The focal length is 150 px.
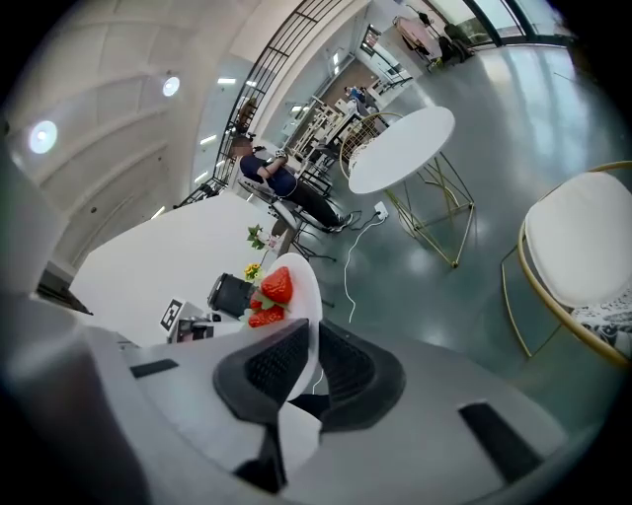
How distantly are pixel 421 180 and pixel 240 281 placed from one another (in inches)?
99.00

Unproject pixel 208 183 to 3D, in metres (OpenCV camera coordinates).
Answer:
(-4.427, -2.705, 5.117)

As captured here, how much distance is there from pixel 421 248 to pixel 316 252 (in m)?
1.491

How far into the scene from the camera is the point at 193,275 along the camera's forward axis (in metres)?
2.093

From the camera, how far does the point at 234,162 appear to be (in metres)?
4.817

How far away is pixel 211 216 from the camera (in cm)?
289.3

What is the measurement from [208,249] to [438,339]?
3.293 meters

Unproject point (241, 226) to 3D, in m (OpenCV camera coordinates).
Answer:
(-1.697, -0.523, 3.178)

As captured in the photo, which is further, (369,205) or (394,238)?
(369,205)

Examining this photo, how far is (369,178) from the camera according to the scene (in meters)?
0.518

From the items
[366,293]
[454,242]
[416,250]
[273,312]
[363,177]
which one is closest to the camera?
[273,312]

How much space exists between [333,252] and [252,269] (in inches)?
38.67

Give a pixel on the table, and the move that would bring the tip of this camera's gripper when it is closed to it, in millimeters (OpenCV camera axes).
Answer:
[401,148], offset (315, -418, 330)

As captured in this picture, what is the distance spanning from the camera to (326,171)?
400.4cm

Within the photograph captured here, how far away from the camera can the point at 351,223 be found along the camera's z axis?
1772 millimetres

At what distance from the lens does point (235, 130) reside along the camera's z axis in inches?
157.11

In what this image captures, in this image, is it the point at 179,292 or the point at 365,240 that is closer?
the point at 365,240

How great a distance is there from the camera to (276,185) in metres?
1.477
